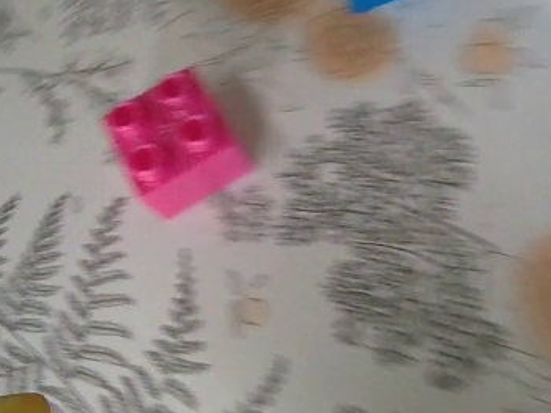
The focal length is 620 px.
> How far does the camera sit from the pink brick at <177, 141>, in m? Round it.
0.17m, roughly.
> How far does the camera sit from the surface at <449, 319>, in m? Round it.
0.16m, roughly.
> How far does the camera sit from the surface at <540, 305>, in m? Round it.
0.16m, roughly.
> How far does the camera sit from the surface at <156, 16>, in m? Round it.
0.22m, roughly.
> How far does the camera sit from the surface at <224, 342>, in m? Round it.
0.17m, roughly.
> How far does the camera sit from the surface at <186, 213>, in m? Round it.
0.19m, roughly.
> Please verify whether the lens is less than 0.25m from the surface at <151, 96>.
yes
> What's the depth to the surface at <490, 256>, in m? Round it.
0.16m from the camera.
